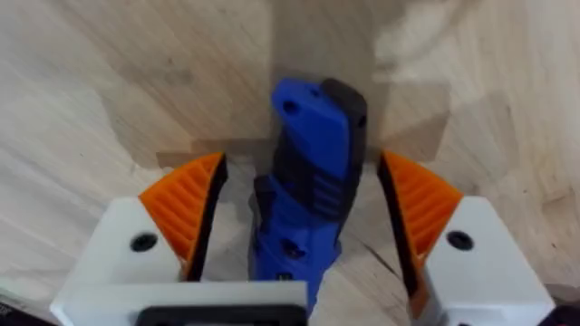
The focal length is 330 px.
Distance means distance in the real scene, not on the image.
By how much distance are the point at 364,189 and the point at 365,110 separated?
2.38 inches

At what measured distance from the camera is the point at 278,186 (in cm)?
19.9

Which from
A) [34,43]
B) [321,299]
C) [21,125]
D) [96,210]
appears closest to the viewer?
[34,43]

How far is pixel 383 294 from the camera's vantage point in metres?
0.31

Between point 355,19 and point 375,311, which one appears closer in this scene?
point 355,19

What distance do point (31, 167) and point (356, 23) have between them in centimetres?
20.6

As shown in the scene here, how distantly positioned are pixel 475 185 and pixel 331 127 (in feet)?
0.40

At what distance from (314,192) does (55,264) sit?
0.704 ft

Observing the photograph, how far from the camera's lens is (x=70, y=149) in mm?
194

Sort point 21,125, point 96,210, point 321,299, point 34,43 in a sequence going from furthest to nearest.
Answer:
point 321,299 → point 96,210 → point 21,125 → point 34,43

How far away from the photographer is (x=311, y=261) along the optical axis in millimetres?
214

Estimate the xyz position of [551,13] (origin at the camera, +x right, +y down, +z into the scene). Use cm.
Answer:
(12.7, -7.2, 16.4)

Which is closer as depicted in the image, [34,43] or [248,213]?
[34,43]

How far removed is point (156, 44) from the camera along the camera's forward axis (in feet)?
0.53

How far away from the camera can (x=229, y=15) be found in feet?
0.51

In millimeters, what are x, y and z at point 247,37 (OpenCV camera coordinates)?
(-22, -59, 162)

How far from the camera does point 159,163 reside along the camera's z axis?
20.3cm

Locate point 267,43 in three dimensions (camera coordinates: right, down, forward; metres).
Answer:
(-0.013, -0.057, 0.164)

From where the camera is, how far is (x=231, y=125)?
0.19 metres

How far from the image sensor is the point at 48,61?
0.16 m

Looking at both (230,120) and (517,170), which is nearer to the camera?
(230,120)

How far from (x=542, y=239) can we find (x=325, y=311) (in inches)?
7.76

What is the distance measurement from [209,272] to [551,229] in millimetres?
277
